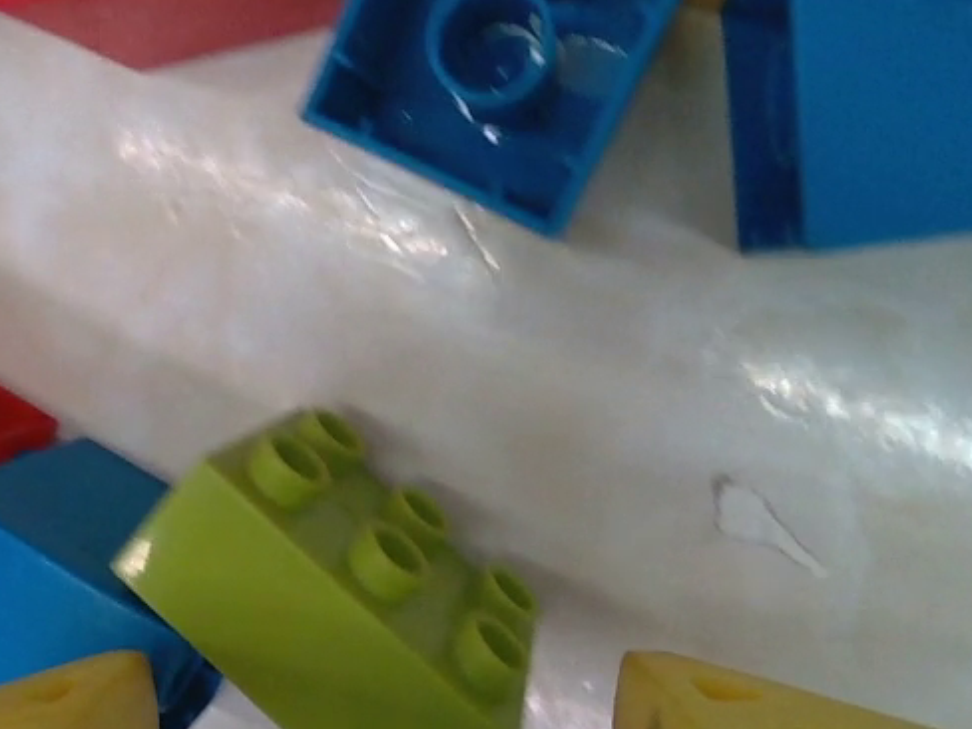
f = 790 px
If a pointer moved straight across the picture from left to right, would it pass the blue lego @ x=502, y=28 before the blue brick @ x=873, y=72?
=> Yes
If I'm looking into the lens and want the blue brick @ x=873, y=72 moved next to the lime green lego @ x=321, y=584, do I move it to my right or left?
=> Right
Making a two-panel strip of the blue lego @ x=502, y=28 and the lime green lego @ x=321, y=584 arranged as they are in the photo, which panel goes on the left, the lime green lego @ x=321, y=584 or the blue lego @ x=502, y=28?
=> The lime green lego
